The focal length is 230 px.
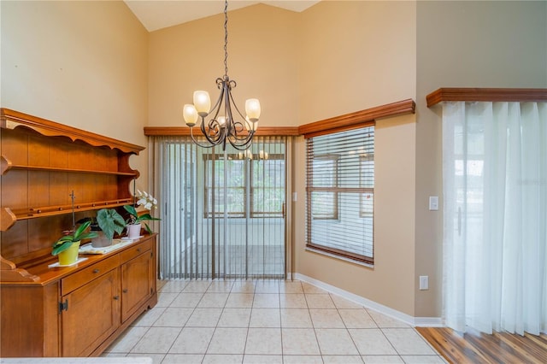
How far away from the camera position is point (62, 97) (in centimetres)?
212

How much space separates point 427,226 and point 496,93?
1427mm

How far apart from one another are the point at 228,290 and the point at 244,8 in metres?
4.20

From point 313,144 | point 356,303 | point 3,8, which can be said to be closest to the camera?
point 3,8

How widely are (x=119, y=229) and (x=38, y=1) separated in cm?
201

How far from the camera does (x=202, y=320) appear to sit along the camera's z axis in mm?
2467

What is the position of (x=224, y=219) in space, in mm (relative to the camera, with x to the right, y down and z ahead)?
(-762, 576, 3498)

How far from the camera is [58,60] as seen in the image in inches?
81.2

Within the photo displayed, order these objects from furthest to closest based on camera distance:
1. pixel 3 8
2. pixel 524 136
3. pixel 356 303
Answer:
pixel 356 303 > pixel 524 136 > pixel 3 8

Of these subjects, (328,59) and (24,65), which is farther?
(328,59)

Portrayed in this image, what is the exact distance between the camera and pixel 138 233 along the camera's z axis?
2529 mm

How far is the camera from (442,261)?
2365 millimetres

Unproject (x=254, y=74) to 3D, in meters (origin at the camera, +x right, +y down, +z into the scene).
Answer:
(-0.29, -1.64, 3.46)

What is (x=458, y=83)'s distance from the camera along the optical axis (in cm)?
238

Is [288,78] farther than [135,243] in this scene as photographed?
Yes

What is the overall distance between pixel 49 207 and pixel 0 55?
1133mm

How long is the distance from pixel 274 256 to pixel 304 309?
0.98m

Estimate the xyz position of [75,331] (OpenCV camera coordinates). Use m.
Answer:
(-1.45, 1.09, 1.65)

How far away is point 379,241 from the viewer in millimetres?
2686

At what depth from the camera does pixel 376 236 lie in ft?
8.90

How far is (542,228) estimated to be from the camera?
2.21 meters

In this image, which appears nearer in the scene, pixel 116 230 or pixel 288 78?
pixel 116 230

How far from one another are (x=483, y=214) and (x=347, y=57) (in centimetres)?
233
